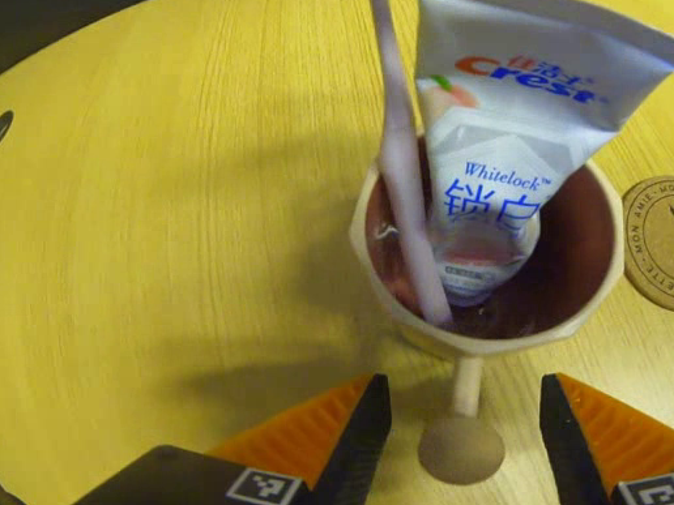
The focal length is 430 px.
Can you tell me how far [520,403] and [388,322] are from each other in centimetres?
7.9

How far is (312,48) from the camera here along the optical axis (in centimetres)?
27.7

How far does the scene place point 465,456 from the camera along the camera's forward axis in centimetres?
8.8

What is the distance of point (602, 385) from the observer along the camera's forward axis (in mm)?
169

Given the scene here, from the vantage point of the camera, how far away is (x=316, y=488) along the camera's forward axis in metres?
0.088

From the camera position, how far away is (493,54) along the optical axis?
0.065 meters

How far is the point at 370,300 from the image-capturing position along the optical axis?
8.24 inches

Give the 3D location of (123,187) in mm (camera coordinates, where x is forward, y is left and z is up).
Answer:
(270, 157, 44)

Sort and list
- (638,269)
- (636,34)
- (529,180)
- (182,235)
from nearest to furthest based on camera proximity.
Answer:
(636,34), (529,180), (638,269), (182,235)

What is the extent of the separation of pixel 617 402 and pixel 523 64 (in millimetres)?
119

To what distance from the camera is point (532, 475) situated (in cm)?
16.4

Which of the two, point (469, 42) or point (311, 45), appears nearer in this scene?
point (469, 42)

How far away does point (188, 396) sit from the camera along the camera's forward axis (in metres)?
0.213

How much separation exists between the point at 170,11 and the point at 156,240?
0.897ft

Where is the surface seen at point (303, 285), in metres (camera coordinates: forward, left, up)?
(0.219, 0.018, -0.019)

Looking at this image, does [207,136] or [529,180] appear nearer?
[529,180]

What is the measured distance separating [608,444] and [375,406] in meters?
0.077
